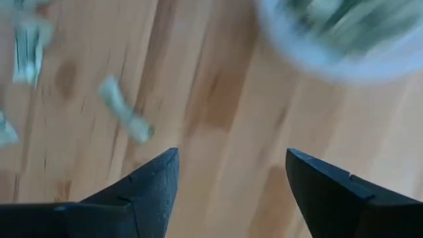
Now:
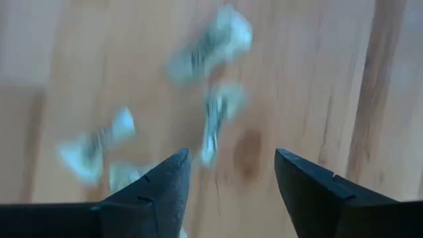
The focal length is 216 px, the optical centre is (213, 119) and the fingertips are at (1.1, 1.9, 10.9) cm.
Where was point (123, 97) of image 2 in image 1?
out of view
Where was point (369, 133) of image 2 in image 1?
[155, 69]
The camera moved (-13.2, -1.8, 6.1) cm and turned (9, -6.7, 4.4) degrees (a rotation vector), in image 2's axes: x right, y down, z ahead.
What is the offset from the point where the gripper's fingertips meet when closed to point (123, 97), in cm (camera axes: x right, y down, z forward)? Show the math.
Match in image 1: out of view, so can't triangulate
Depth ≈ 15.4 cm
Right of the camera = (x - centre x) × depth / focal length = (123 - 213) × 15.4 / 216 = -6.4 cm
Down from the camera = (y - centre y) × depth / focal length = (97 - 119) × 15.4 / 216 = -1.6 cm
From the fingertips = (right, down, depth) - fingertips = (-6.4, -1.6, 15.4) - (1.1, 1.9, 10.9) = (-7.5, -3.5, 4.5) cm
Would the fingertips close on that exact spot? no
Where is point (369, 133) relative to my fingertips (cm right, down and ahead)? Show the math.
Match in image 1: (155, 69)
Lens distortion: small
Without the rotation = (155, 69) rotated by (-9, 6.7, -4.4) degrees = (180, 108)
Parallax in x = 180 - 369 = -189 px
Pixels from centre = 180 - 213 = -33 px
Depth = (focal length × move right - pixels from centre × move ahead) / parallax = (216 × (-13.2) - (-33) × 6.1) / (-189) = (-2851.2 - (-201.3)) / (-189) = -2649.9 / (-189) = 14.0 cm
Right of the camera ≈ 10.3 cm
Down from the camera ≈ 0.9 cm
From the fingertips = (right, down, depth) - fingertips = (10.3, 0.9, 14.0) - (1.1, 1.9, 10.9) = (9.2, -1.0, 3.1) cm
Would the fingertips close on that exact spot? no
